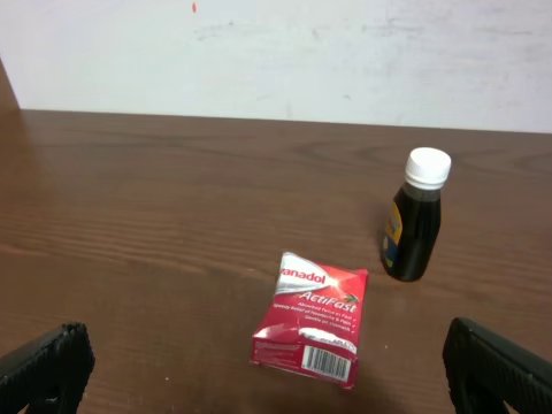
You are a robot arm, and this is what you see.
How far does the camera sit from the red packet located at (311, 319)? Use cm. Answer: 25.1 centimetres
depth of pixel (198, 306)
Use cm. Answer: 30.5 centimetres
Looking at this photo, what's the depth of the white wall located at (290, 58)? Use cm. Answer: 54.5 centimetres
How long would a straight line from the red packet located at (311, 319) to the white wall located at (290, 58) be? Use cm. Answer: 41.5 centimetres
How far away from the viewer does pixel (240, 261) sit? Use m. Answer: 0.348 metres
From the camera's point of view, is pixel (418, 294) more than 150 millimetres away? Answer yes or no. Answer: yes
